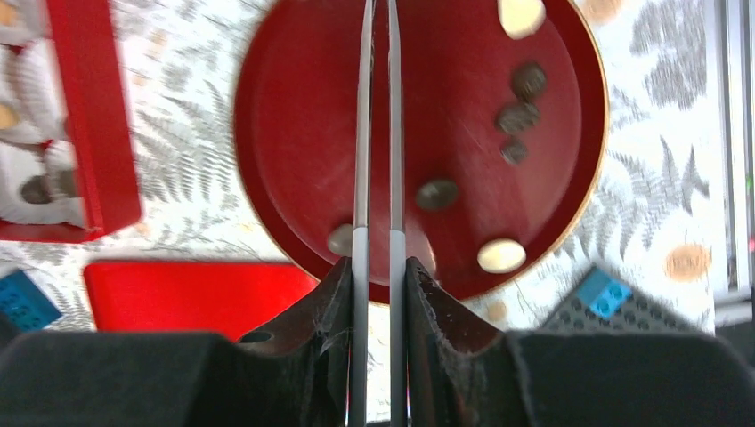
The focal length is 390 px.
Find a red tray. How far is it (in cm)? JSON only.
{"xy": [523, 200], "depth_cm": 34.0}
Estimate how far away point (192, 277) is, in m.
0.39
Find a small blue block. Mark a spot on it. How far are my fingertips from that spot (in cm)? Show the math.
Where the fingertips would meet: pixel (379, 265), depth ≈ 14.9 cm
Small blue block: pixel (604, 293), depth ≈ 32.1 cm
Ahead = object depth − fingertip depth = 32.1 − 14.9 = 17.2 cm
Right of the fingertips ≈ 18.8 cm
Down from the fingertips ≈ 4.5 cm
Total distance = √(ahead² + right² + down²) = √(17.2² + 18.8² + 4.5²) = 25.9 cm
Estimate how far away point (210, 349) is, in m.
0.03
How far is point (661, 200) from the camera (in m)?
0.33
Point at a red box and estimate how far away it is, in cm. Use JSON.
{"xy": [90, 138], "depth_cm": 30.7}
